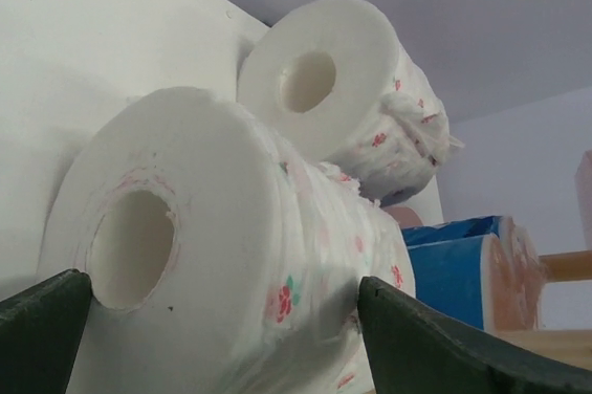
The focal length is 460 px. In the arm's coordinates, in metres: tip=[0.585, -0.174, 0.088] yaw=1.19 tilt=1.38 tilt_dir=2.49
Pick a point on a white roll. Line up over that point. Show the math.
White roll: pixel (225, 245)
Going straight down, the gripper lands at: (221, 282)
Error right in the picture ~ -0.023 m
Error up in the picture ~ 0.003 m
Picture right, in the arm's axes = (cos(yaw), sin(yaw)) = (cos(1.19), sin(1.19)) = (0.372, 0.928)
Picture up, in the arm's axes = (-sin(yaw), cos(yaw)) = (-0.928, 0.372)
Move = error right * picture right + error up * picture up = -0.023 * (0.372, 0.928) + 0.003 * (-0.928, 0.372) = (-0.011, -0.020) m
Goal = tip + move = (0.585, -0.174) + (-0.011, -0.020) = (0.574, -0.194) m
Distance to move = sqrt((-0.011)**2 + (-0.020)**2) = 0.023 m
Lined up to begin with (within 0.02 m)? 0.023 >= 0.02, so no
